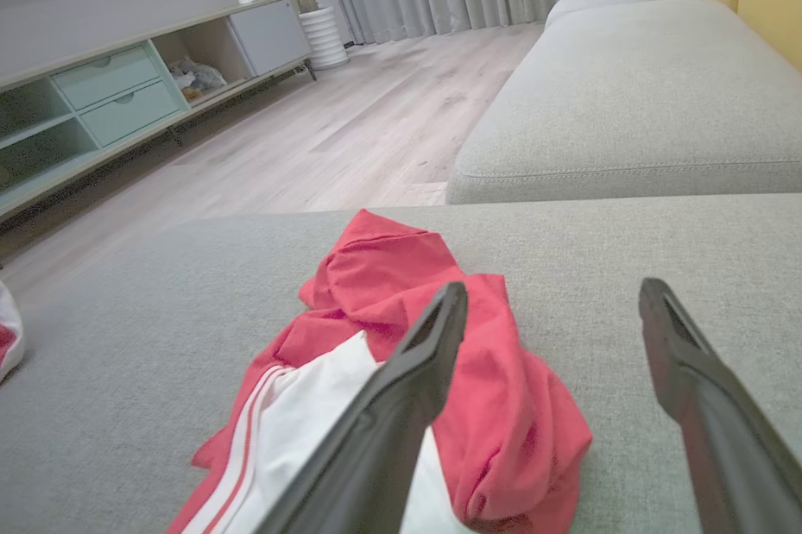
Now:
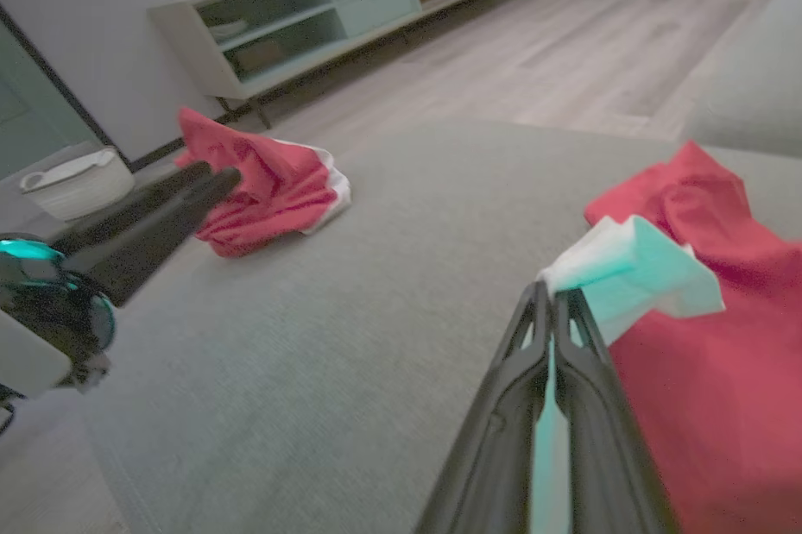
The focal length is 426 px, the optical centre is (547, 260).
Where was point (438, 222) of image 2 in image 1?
[146, 340]
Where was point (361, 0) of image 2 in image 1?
[109, 106]
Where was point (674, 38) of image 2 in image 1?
[462, 108]
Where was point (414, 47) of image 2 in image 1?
[189, 147]
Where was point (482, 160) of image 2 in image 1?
[210, 261]
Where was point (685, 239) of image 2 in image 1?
[341, 304]
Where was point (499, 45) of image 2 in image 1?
[288, 133]
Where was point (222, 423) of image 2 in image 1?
out of view
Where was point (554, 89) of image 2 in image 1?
[351, 169]
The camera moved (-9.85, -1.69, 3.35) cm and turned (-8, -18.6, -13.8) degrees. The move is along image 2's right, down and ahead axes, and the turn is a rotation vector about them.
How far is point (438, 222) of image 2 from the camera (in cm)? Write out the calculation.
In image 1: (146, 340)
Lens distortion: too large to triangulate
Depth by eye ≈ 37.3 cm
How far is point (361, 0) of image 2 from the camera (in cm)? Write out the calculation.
In image 1: (109, 106)
Lens distortion: too large to triangulate
Depth by eye ≈ 192.8 cm
